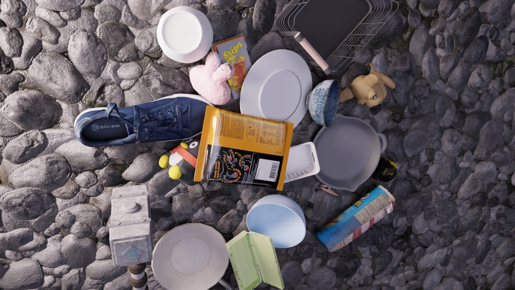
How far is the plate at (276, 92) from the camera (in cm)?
85.0
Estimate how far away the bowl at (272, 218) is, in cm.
92.9
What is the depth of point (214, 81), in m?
0.757
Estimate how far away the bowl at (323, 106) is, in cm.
88.8
